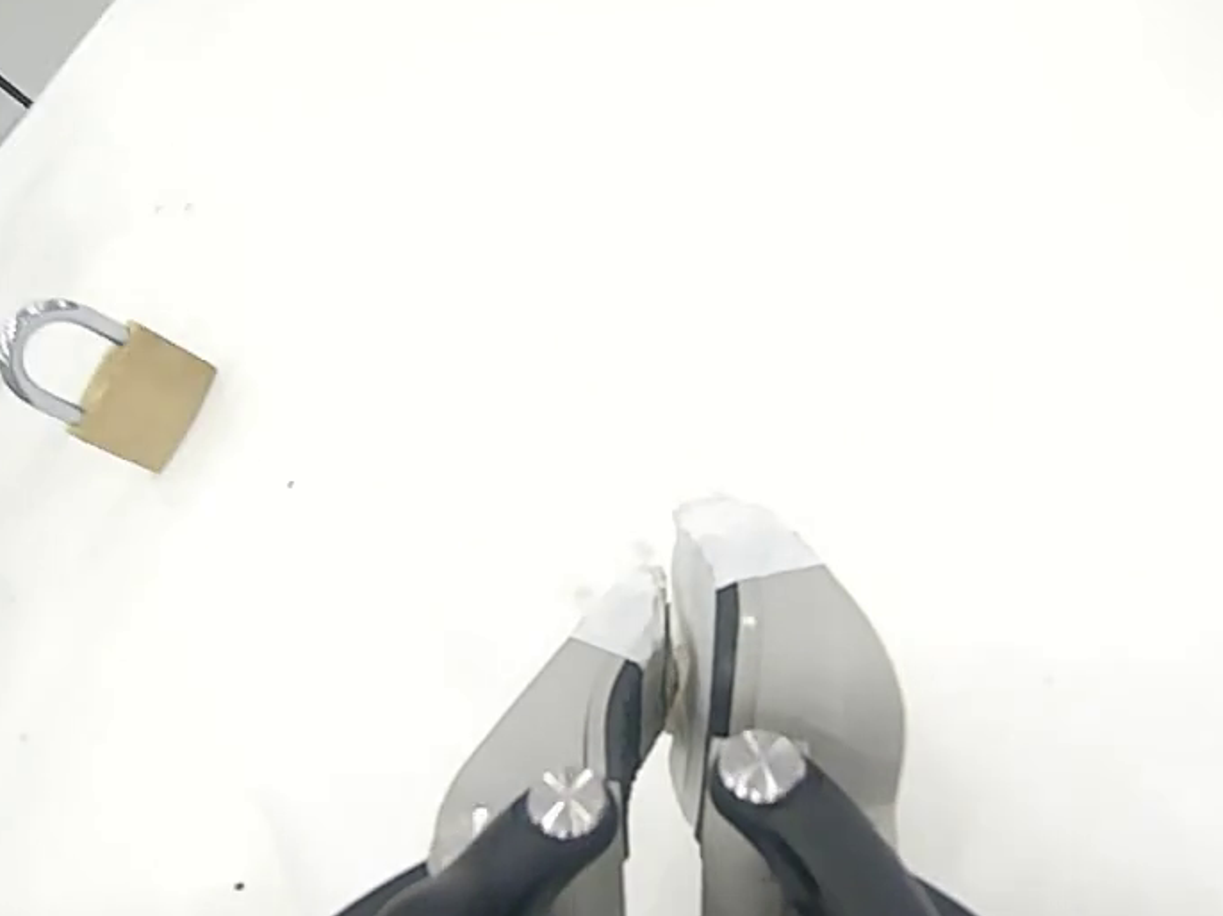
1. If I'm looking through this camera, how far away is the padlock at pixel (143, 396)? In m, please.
0.290 metres.
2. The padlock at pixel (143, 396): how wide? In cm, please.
4.1 centimetres.
